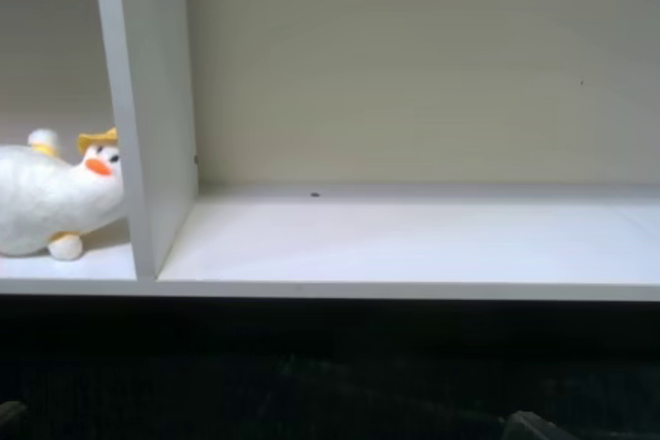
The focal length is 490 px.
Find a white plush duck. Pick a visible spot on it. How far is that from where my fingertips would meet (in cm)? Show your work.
Where the fingertips would meet: pixel (269, 415), depth ≈ 9.9 cm
White plush duck: pixel (39, 200), depth ≈ 32.8 cm
Forward = object depth - fingertip depth = 32.8 - 9.9 = 22.9 cm
Right of the fingertips ≈ -15.4 cm
Down from the fingertips ≈ -7.4 cm
Distance = sqrt(forward^2 + right^2 + down^2) = sqrt(22.9^2 + (-15.4)^2 + (-7.4)^2) = 28.6 cm
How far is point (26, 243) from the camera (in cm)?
34.2
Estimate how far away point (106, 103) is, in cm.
42.7
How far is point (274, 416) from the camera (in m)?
0.322
